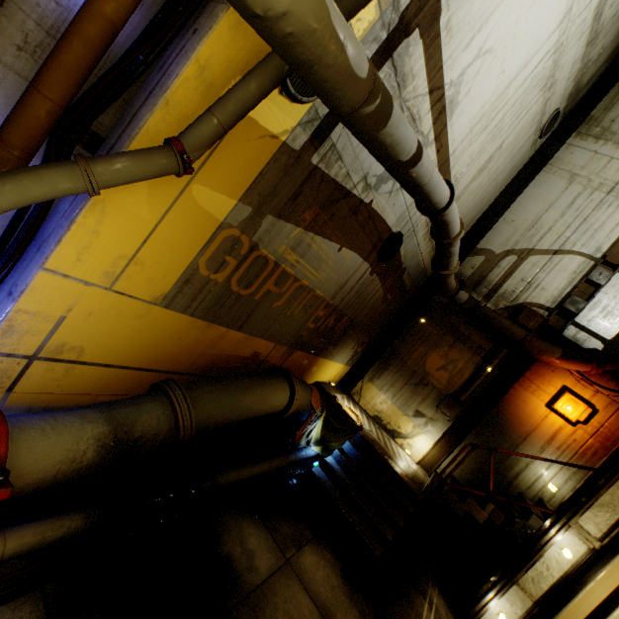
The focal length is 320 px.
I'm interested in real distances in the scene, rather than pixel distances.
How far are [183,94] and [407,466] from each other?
9.36 metres

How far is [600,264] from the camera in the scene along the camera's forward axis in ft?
29.4

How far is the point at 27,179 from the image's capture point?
7.48 feet

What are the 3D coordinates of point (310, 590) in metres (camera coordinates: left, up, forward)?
(-0.02, -4.11, 4.63)

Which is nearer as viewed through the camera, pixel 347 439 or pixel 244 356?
pixel 244 356

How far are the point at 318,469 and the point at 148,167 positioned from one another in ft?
22.5

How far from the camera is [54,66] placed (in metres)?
2.34

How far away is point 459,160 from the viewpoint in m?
7.26

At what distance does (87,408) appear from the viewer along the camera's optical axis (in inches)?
135

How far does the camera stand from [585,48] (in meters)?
8.16

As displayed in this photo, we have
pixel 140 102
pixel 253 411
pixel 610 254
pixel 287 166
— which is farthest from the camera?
pixel 610 254

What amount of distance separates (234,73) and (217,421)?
413cm

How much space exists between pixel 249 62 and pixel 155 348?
12.2ft

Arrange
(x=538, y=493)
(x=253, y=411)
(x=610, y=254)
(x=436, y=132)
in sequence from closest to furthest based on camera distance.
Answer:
1. (x=253, y=411)
2. (x=436, y=132)
3. (x=538, y=493)
4. (x=610, y=254)

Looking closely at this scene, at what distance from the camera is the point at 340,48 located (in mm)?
2348

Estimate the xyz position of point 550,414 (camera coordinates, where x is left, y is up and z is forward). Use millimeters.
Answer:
(-6521, -2861, 8611)

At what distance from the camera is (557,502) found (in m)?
8.10

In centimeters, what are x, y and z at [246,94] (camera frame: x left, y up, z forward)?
(58, 197, 289)

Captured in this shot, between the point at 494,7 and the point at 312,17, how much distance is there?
4.99 m

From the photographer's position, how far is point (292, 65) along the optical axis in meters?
2.40

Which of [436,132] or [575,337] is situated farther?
[575,337]

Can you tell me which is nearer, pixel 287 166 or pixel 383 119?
pixel 383 119

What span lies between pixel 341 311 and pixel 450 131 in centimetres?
443
